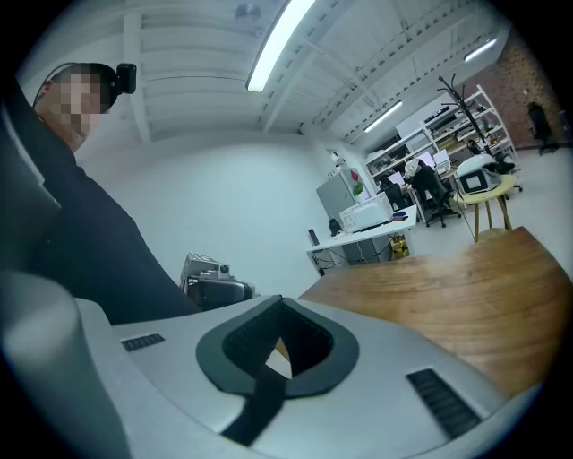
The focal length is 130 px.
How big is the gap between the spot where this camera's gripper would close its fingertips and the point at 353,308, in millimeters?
460

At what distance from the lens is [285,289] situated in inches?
56.63

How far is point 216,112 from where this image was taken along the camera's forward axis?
4.509ft

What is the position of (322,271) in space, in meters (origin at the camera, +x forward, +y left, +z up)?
(1.685, -0.499, -0.553)

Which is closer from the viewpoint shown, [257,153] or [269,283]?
[269,283]

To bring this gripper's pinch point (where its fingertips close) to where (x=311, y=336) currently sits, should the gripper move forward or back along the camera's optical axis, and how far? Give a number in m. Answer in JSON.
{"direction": "back", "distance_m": 0.034}

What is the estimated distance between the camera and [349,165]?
2.525 metres

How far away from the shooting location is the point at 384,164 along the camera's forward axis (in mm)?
3243

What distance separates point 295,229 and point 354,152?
3.456m

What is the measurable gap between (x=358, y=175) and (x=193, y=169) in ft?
7.126

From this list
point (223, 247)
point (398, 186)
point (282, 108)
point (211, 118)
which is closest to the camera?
point (223, 247)

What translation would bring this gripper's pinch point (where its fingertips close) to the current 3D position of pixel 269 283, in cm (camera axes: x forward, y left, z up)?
(127.3, 14.8, -53.3)

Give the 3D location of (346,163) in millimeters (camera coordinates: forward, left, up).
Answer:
(2490, -1288, 1345)

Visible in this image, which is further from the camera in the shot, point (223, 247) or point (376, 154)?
point (376, 154)

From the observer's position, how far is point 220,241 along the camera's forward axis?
1263 millimetres

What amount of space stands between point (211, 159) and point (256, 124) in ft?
3.616

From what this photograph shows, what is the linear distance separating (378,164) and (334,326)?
4693 millimetres

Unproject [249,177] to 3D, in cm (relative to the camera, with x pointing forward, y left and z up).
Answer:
(159.4, 43.6, 63.2)

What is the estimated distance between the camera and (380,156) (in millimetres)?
3193

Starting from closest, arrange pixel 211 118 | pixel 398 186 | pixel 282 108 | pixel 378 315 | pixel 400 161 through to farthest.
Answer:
pixel 378 315 < pixel 211 118 < pixel 282 108 < pixel 398 186 < pixel 400 161

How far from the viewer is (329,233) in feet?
6.468

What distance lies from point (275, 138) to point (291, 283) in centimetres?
220.4

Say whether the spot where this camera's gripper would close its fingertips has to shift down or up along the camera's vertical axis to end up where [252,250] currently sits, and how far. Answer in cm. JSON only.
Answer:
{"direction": "down", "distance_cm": 17.6}

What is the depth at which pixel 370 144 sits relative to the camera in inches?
147.03

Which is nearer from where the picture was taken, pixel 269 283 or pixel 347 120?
pixel 269 283

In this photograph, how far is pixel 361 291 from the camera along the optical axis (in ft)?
1.565

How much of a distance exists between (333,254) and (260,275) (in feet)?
3.154
